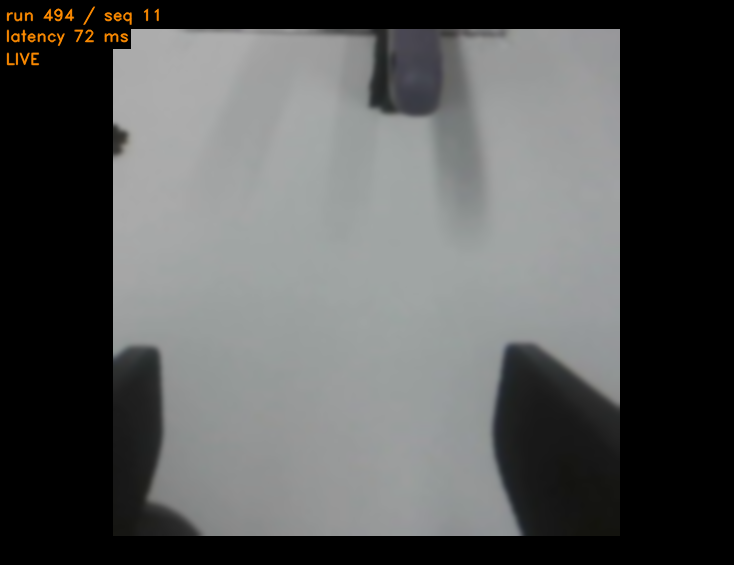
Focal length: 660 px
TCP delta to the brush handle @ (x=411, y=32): 5 centimetres right, 4 centimetres up, 25 centimetres forward
